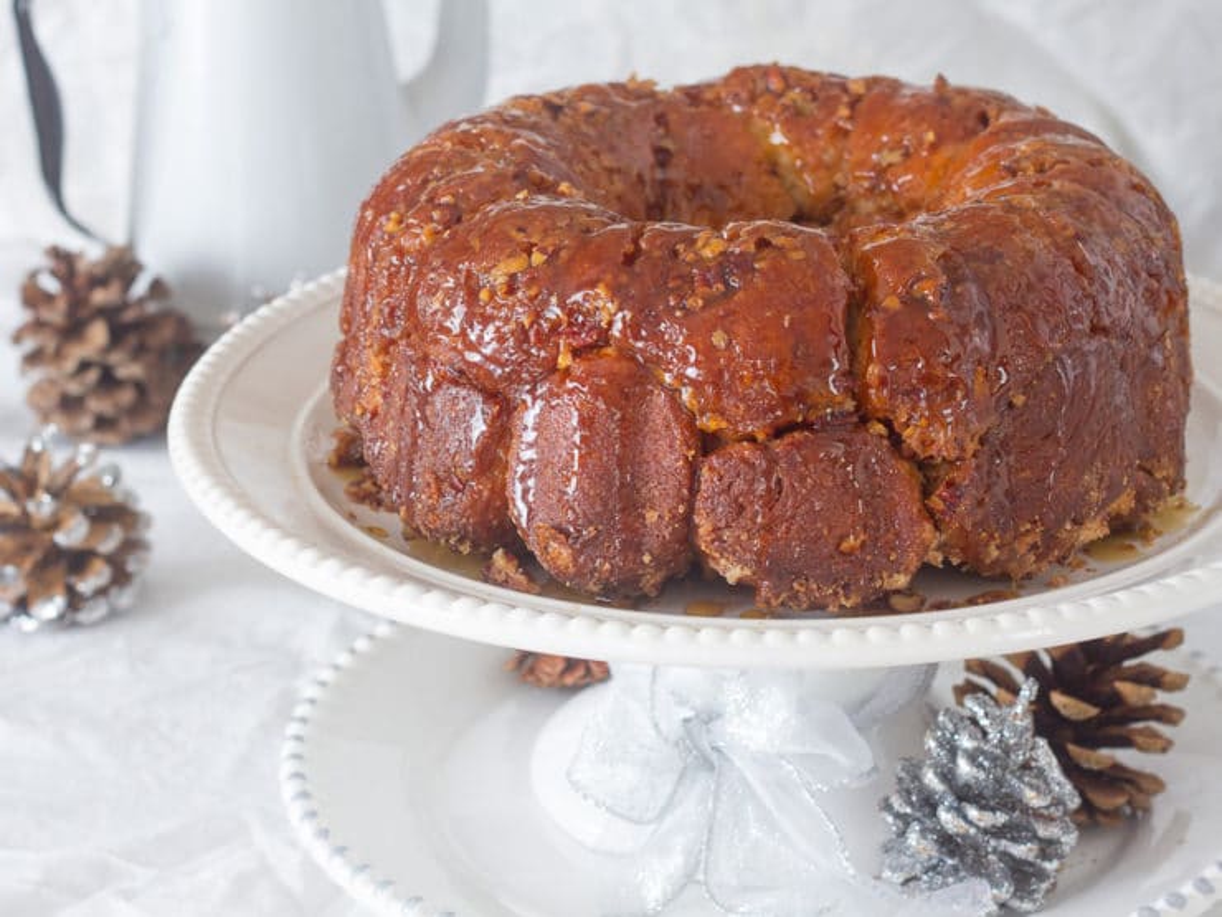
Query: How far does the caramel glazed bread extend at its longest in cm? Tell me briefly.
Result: My estimate is 23.3 cm.
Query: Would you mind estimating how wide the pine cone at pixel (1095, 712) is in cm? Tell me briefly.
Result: Approximately 6.1 cm.
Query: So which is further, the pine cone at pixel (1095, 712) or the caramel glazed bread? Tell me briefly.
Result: The pine cone.
